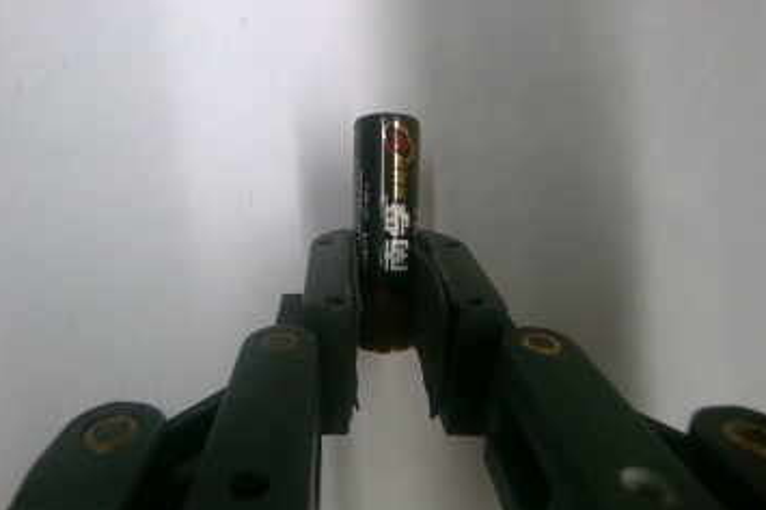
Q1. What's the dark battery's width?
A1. 1.1 centimetres

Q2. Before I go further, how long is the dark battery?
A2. 4.2 centimetres

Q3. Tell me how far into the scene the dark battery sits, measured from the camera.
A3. 8.0 centimetres

